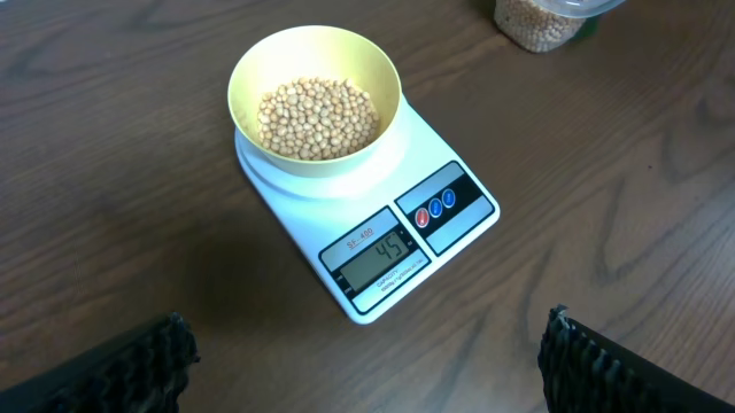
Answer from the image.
**What's the distance from my viewpoint to the pale-yellow bowl at (315, 102)?**
About 11.5 inches.

**Could you tell me how far apart the white scale at (442, 161) and the pale-yellow bowl at (315, 102) really are?**
About 4.5 inches.

**Report the depth value at point (604, 173).**
About 13.8 inches.

**Could you check which is nearer to the camera, point (338, 383) or the white scale at (442, 161)?**
Point (338, 383).

**In this picture, how far from the camera is point (508, 70)?**
About 15.6 inches.

**How much is the distance from point (338, 383) to point (349, 223)?**
About 4.4 inches.

